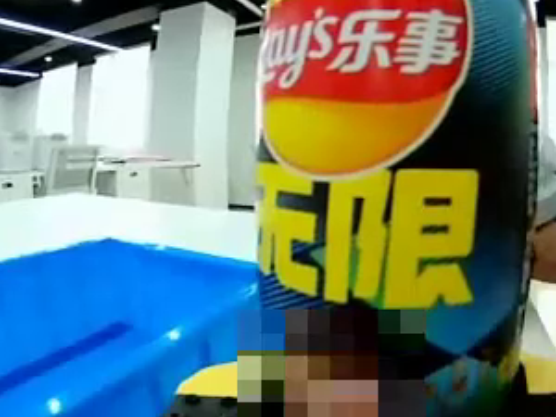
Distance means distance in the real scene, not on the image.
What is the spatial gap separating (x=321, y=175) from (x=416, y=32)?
0.030m

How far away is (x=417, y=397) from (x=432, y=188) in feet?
0.129

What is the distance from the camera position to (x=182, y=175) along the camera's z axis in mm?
3928

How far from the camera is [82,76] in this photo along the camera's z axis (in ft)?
18.804

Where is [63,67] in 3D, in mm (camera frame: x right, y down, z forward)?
(-3866, -2199, 5716)

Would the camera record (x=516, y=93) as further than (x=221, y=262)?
No

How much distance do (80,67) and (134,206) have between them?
20.230ft

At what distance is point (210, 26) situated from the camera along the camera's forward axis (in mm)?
4132

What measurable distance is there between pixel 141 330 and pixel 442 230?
0.282 m

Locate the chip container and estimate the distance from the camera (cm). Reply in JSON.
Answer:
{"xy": [401, 188], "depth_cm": 6.3}

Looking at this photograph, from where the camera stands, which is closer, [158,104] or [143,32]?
[158,104]

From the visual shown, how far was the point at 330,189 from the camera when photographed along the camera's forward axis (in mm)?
68

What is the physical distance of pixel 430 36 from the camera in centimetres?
5.6

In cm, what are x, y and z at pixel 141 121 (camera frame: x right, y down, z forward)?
(-195.9, -113.7, 516.4)

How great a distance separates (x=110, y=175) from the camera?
280.0 centimetres

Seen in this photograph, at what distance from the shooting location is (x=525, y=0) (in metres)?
0.061

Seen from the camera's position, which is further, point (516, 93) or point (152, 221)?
point (152, 221)

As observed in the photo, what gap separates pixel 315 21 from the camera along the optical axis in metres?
0.066
